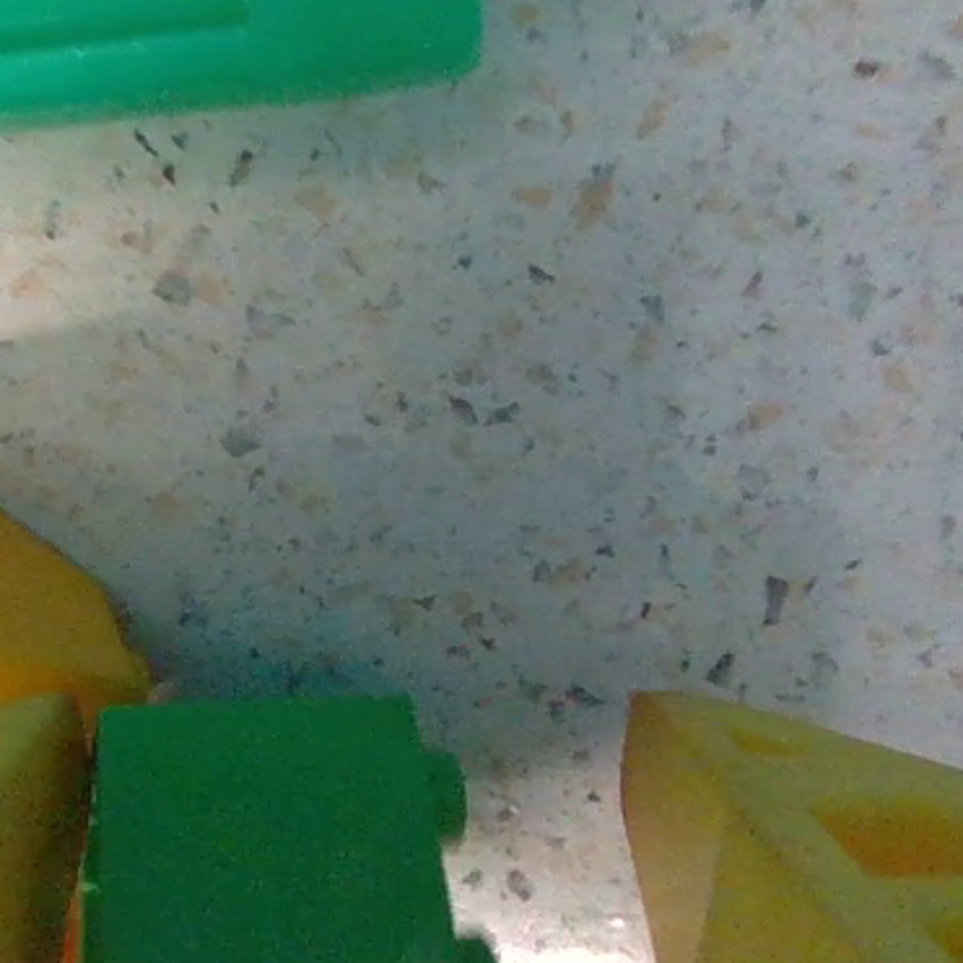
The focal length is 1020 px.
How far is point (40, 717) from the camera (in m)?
0.08
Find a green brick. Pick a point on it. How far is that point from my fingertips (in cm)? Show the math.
Where the fingertips would meet: pixel (353, 746), depth ≈ 9.3 cm
Green brick: pixel (271, 839), depth ≈ 8.0 cm
Forward = object depth - fingertip depth = 8.0 - 9.3 = -1.3 cm
Right of the fingertips ≈ -0.7 cm
Down from the fingertips ≈ 0.3 cm
Total distance = √(forward² + right² + down²) = √((-1.3)² + (-0.7)² + 0.3²) = 1.5 cm
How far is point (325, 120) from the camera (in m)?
0.10
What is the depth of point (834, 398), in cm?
9.6
